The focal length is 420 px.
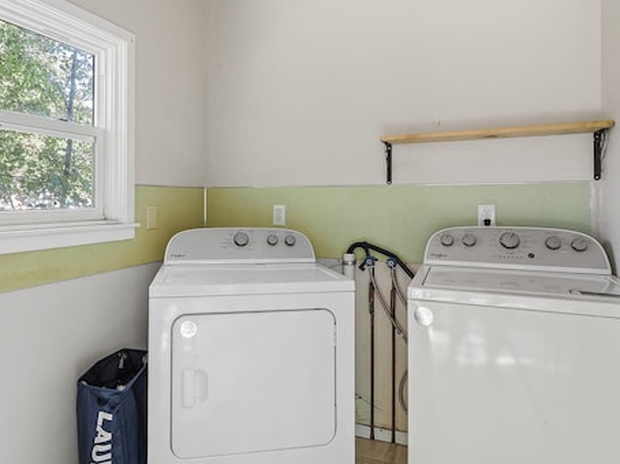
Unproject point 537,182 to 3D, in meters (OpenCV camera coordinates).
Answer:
(1.00, -0.23, 1.94)

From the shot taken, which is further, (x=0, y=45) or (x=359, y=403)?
(x=359, y=403)

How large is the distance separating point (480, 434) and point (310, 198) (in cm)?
131

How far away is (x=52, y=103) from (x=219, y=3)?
4.07 feet

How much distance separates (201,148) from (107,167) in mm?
669

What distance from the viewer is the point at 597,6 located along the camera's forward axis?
1818mm

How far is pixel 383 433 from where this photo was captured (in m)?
2.25

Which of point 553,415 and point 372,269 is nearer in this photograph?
point 553,415

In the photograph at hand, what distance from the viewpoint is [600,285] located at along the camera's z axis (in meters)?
1.49

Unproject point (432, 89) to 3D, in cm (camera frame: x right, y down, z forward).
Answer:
(58, -69, 205)

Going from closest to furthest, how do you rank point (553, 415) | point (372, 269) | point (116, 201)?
point (553, 415) < point (116, 201) < point (372, 269)

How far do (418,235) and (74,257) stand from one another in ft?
5.03

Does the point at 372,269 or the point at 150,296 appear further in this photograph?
the point at 372,269

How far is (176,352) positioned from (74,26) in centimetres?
134

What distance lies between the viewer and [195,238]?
198 centimetres

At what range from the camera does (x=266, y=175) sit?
2357mm

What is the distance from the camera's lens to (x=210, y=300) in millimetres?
1477

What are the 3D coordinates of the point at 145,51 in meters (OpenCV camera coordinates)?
(-0.79, -0.87, 1.94)

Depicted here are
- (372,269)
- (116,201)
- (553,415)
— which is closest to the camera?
(553,415)

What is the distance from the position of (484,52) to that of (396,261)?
1.06 m

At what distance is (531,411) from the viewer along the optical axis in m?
1.33

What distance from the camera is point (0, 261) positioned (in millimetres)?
1357

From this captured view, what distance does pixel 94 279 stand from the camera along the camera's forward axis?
1734 mm
